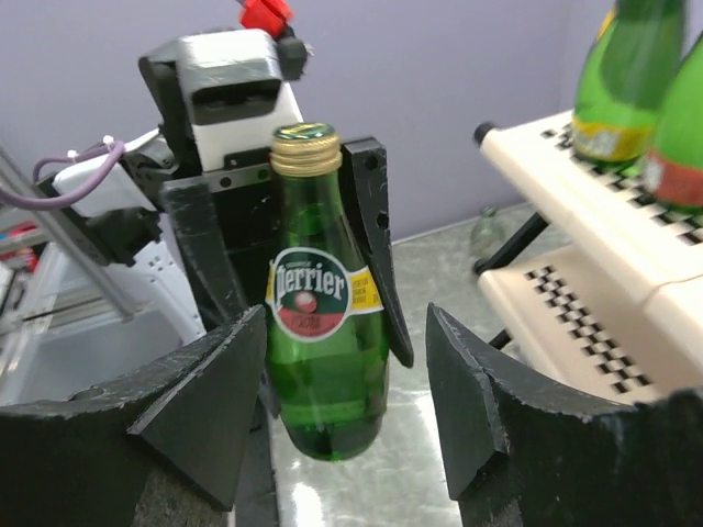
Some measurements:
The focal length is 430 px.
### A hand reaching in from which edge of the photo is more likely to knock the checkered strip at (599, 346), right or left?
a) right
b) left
a) right

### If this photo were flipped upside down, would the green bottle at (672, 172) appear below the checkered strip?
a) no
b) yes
b) yes

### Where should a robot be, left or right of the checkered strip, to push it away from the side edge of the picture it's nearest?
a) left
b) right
b) right

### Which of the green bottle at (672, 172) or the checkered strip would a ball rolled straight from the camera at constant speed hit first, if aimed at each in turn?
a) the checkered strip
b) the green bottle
b) the green bottle

